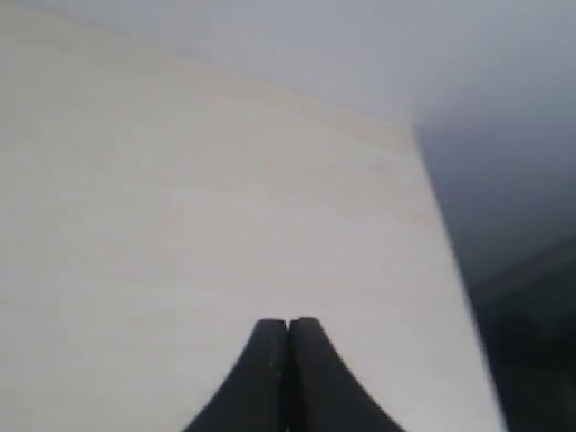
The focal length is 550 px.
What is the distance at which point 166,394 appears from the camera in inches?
13.44

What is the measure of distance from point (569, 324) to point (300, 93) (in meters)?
0.934

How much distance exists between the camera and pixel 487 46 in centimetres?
57.6

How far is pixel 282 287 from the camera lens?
438 millimetres

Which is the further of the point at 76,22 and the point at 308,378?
the point at 76,22

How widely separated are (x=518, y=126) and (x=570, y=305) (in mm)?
673

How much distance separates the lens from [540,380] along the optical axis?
4.125 feet

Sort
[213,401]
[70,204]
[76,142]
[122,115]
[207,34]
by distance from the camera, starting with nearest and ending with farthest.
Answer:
[213,401]
[70,204]
[76,142]
[122,115]
[207,34]

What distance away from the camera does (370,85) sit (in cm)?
60.3

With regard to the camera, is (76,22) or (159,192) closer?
(159,192)

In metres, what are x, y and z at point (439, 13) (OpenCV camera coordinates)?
(0.144, -0.193, 0.527)

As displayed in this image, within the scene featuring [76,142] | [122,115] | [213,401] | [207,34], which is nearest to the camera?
[213,401]

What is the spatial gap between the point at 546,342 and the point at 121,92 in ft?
3.734

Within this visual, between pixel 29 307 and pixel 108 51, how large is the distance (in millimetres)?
254

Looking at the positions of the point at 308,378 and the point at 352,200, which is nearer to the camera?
the point at 308,378

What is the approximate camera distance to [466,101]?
0.649m

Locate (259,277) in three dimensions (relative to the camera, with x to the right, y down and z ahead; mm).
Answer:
(-22, 48, 431)

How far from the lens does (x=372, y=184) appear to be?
57.8cm

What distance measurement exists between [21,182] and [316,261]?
23.6cm

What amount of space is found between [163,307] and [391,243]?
25.3 cm

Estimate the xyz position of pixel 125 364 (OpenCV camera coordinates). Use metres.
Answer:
(-0.099, 0.090, 0.337)

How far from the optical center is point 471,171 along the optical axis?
0.796 metres

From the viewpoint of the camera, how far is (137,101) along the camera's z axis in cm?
46.8
